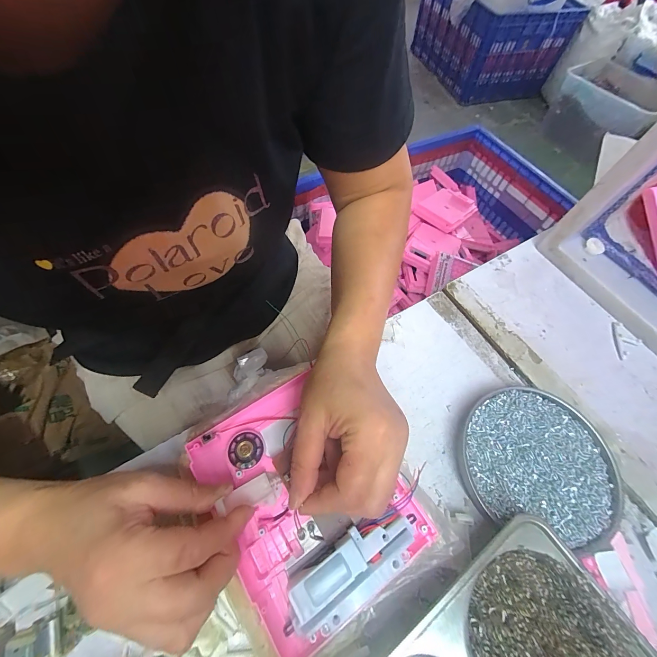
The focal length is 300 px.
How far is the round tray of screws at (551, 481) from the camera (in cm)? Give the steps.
Endpoints: (478, 401), (609, 544)
True size ≈ 18.2 cm
Apparent size = √((609 - 478)² + (544 - 401)²) = 194 px
Distance from the camera = focal length × true size / apparent size = 300 × 18.2 / 194 = 28.1 cm
